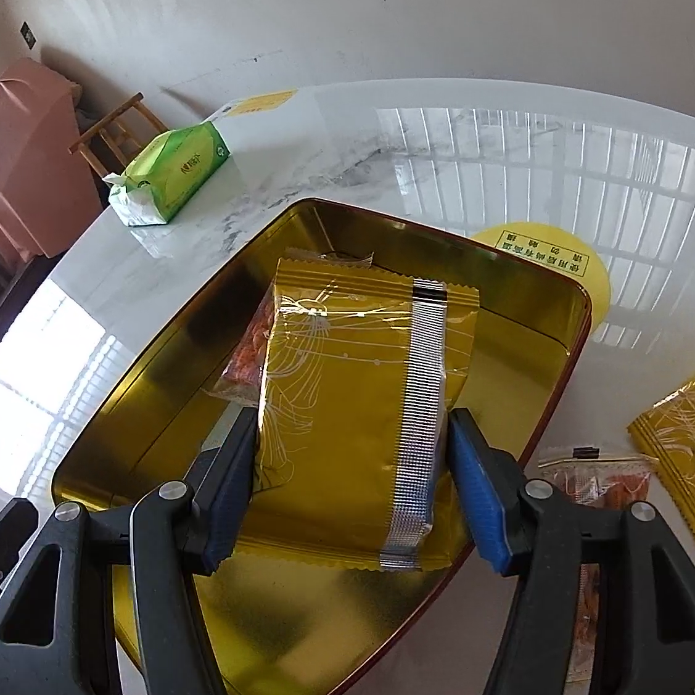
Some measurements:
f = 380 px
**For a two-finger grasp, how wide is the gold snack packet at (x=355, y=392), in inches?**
2.0 in, roughly.

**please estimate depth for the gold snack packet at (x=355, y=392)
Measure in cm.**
I'd say 10.2 cm.

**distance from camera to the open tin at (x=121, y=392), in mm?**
Close to 174 mm.

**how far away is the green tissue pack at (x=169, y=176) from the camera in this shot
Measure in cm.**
It's roughly 35.9 cm from the lens.

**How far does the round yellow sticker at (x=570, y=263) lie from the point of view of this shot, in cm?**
Approximately 19.9 cm.

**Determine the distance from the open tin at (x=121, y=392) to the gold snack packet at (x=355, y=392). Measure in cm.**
Best guess: 14.6 cm.

